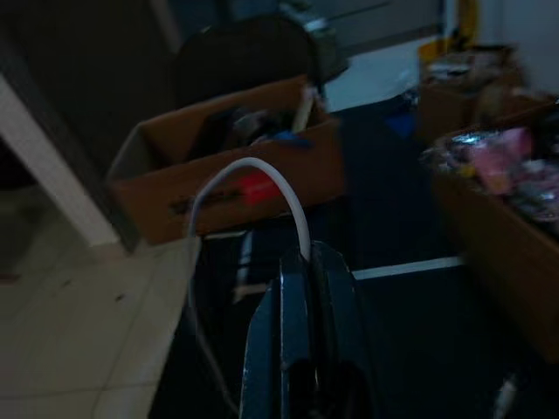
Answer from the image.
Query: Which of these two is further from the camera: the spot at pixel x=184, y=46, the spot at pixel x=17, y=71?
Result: The spot at pixel x=17, y=71
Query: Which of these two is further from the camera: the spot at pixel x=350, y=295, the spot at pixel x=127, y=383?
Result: The spot at pixel x=127, y=383
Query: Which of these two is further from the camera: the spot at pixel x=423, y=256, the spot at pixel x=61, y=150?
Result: The spot at pixel x=61, y=150
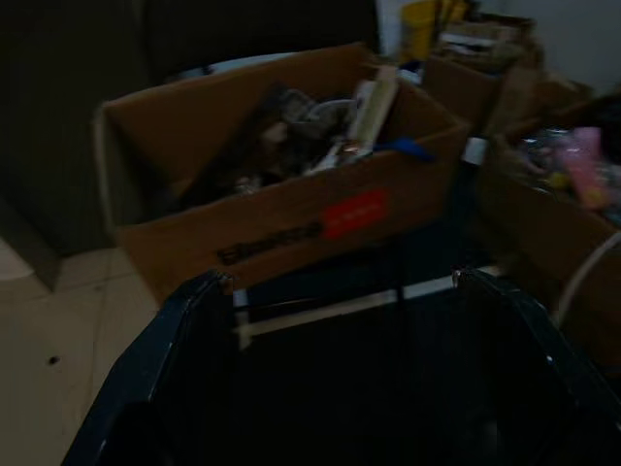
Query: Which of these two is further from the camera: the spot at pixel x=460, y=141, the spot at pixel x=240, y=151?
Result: The spot at pixel x=240, y=151
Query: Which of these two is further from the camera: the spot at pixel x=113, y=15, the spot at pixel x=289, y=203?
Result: The spot at pixel x=113, y=15
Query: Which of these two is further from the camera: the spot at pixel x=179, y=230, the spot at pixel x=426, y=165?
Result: The spot at pixel x=426, y=165
